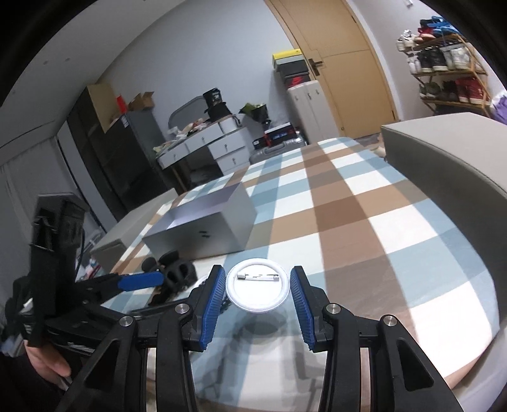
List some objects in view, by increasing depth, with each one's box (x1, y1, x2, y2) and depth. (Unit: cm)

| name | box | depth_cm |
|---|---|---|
| gray open box | [143, 183, 257, 260] | 24.4 |
| silver suitcase | [249, 137, 306, 164] | 148.7 |
| white drawer cabinet | [209, 127, 252, 159] | 168.7 |
| brown cardboard box | [128, 92, 155, 111] | 176.0 |
| white drawer cabinet | [217, 147, 250, 172] | 177.4 |
| white drawer cabinet | [158, 143, 189, 169] | 180.9 |

